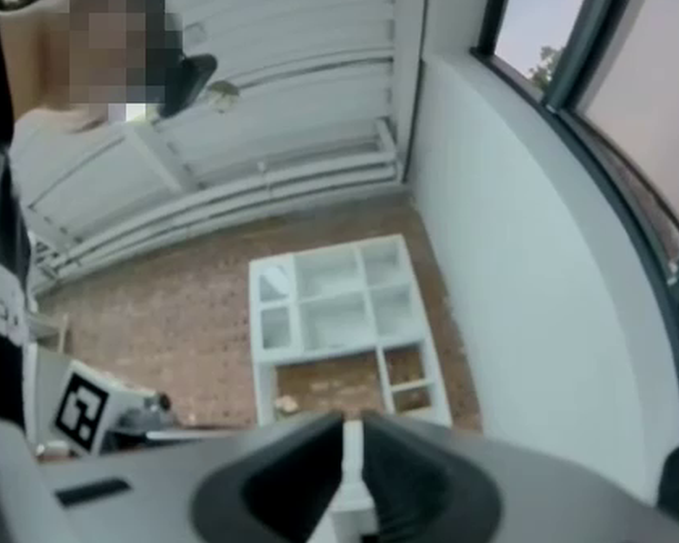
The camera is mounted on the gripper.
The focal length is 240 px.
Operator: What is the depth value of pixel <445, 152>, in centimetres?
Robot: about 132.0 cm
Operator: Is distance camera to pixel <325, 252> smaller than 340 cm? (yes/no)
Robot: yes
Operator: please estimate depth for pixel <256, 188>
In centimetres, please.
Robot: about 185.1 cm
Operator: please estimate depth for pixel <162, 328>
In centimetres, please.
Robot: about 177.4 cm
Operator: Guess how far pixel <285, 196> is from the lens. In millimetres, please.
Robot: about 1940 mm
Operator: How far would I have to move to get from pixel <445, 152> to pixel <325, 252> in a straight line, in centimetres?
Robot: about 97.3 cm
